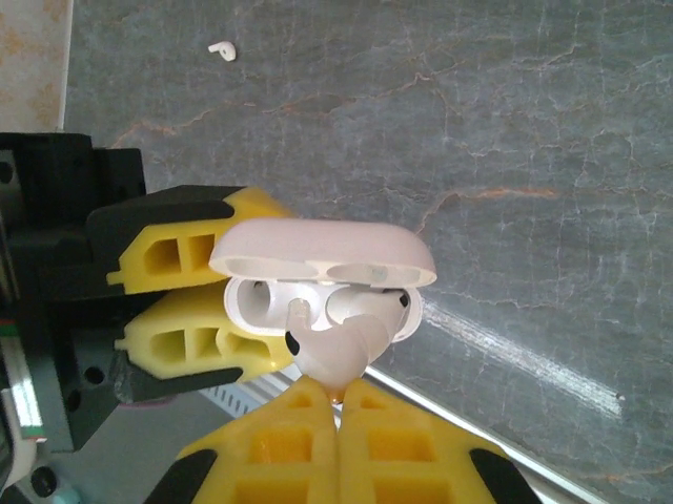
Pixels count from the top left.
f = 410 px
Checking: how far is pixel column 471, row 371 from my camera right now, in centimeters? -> 33.5 cm
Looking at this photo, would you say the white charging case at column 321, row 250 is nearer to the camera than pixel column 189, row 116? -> yep
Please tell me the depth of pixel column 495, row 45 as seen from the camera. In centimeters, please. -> 29.0 cm
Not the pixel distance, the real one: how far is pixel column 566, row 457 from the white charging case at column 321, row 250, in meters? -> 0.317 m
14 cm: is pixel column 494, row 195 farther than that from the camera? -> yep
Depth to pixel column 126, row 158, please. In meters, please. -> 0.156 m
